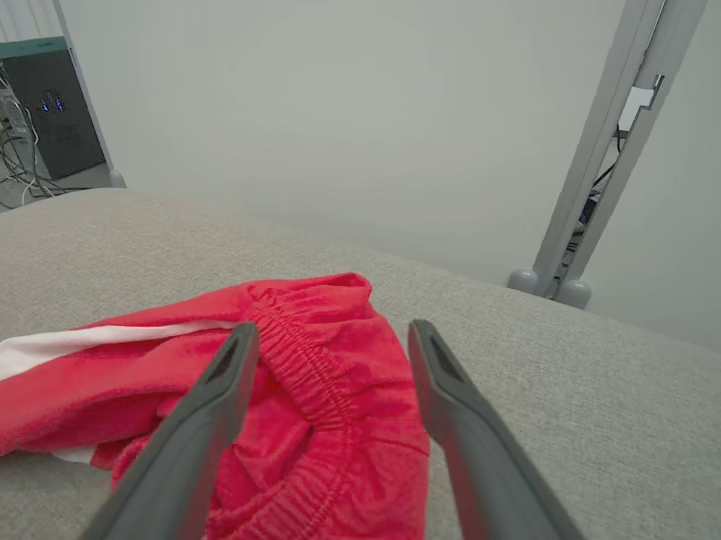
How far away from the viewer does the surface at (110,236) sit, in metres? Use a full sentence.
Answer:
From the viewpoint of this photo, the surface at (110,236) is 0.354 meters away.
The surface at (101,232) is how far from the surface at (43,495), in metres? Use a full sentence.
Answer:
In the real scene, the surface at (43,495) and the surface at (101,232) are separated by 0.285 meters, point to point.
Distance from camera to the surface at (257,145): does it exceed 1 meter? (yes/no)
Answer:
No
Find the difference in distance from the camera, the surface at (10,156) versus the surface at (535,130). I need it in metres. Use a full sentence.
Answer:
In this image, the surface at (10,156) is behind the surface at (535,130) by roughly 0.614 meters.
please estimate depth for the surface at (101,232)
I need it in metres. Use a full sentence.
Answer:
Relative to the camera, the surface at (101,232) sits at a depth of 0.360 meters.
